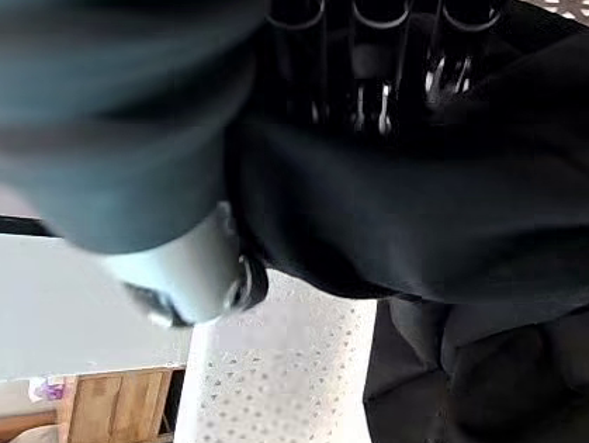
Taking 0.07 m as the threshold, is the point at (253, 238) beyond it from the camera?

yep

